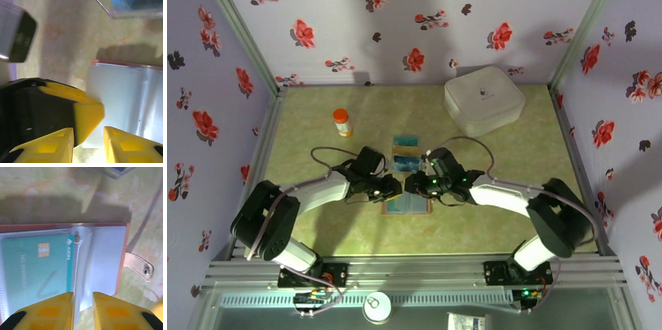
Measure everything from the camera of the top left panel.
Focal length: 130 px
Roughly how far is the pale sleeves at pixel [119, 95] from point [66, 111] in the actual scene?
[A] 0.082 m
[B] 0.115 m
[C] 0.161 m
[D] 0.059 m
D
Roughly how far is point [4, 154] from point [30, 132] in the actual scene?
[A] 0.022 m
[B] 0.045 m
A
Roughly how far is point [134, 132] from point [46, 12] in the actual scene?
[A] 0.292 m
[B] 0.520 m
A
Roughly how far is point [56, 47] from point [36, 63] in the actual scene?
[A] 0.112 m
[B] 0.242 m
A
Tell me the distance from the viewpoint to the pale sleeves at pixel [119, 95].
[A] 0.131 m
[B] 0.066 m
A
Depth reading at point [66, 111]?
[A] 0.101 m
[B] 0.060 m
A
